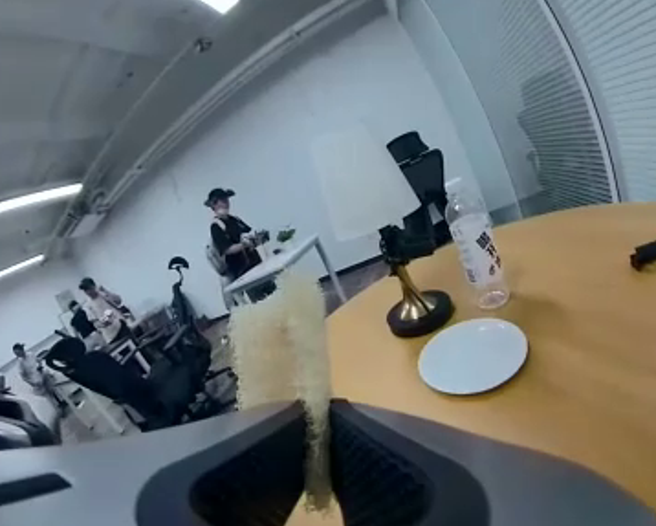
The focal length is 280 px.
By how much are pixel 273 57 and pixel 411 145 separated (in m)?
2.023

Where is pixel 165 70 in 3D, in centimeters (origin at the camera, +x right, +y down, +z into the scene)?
(-177.1, -212.6, 243.2)

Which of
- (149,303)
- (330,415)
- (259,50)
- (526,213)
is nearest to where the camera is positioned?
(330,415)

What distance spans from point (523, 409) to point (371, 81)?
133.24 inches

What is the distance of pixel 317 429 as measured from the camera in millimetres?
97

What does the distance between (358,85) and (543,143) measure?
7.912 ft

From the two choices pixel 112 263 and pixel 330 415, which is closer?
pixel 330 415

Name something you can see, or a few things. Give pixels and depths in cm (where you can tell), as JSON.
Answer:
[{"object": "plate", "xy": [475, 354], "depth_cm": 35.7}, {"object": "sponge", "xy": [281, 354]}]

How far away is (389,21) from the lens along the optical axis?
2.521 m

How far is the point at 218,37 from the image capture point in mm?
2385

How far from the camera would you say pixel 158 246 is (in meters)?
4.271

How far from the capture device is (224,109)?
3327 millimetres

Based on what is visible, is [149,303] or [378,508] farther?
[149,303]

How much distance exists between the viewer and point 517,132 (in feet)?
4.200

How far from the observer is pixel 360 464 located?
78 mm

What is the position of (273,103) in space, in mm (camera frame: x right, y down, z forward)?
(-668, -1992, 3154)

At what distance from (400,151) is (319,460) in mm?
2191

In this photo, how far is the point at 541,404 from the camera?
0.239 meters
